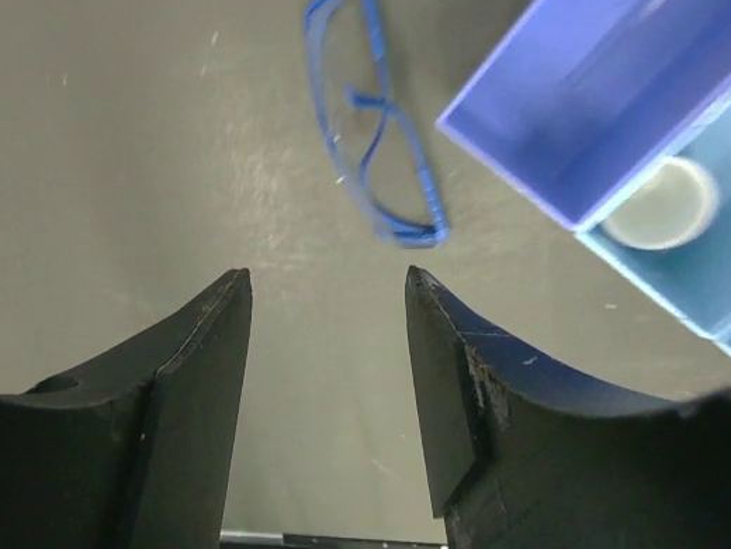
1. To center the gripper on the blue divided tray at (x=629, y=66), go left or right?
right
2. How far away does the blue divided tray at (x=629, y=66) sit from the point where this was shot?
0.262 metres
